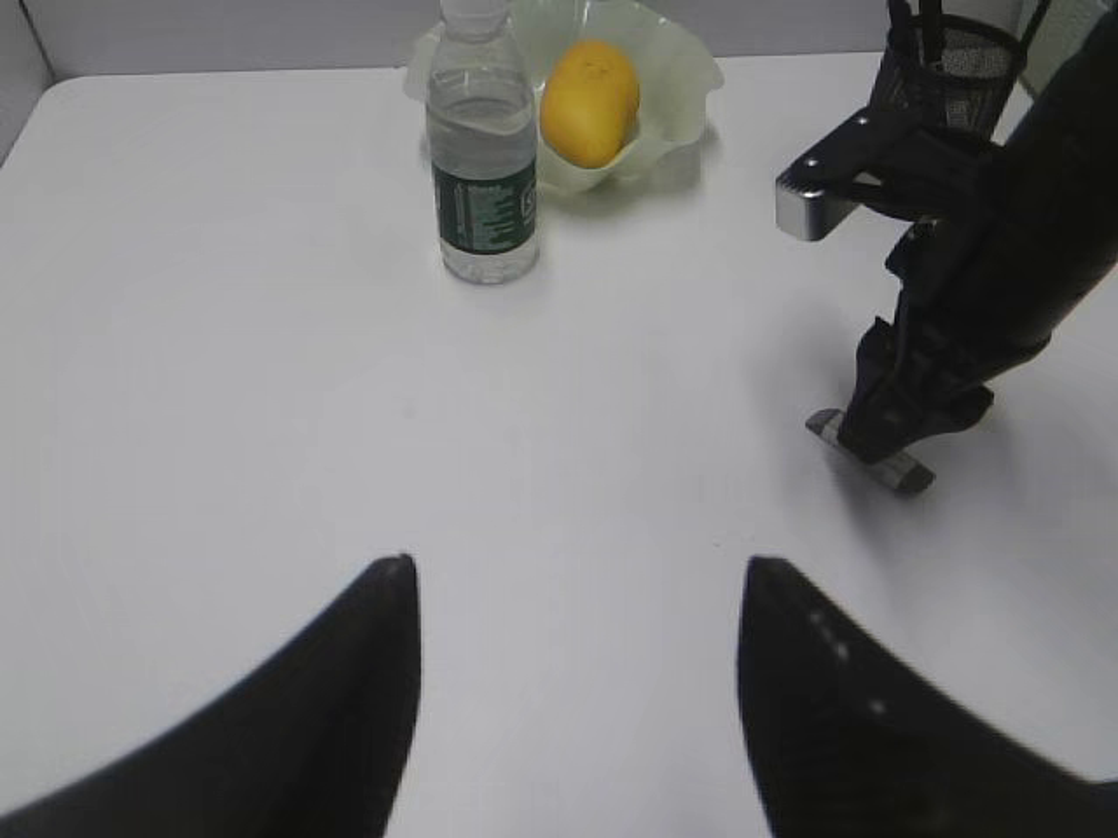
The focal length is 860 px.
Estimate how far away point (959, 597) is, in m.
0.381
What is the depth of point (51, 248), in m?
0.531
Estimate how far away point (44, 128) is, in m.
0.624
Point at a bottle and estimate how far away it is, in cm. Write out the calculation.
Location: (483, 140)
Edges: (428, 142), (537, 142)
Span in pixels = 537 - 428 = 109 px
Actual span ≈ 5.7 cm
Distance from the camera = focal length * actual span / span in pixels = 860 * 5.7 / 109 = 45.0 cm
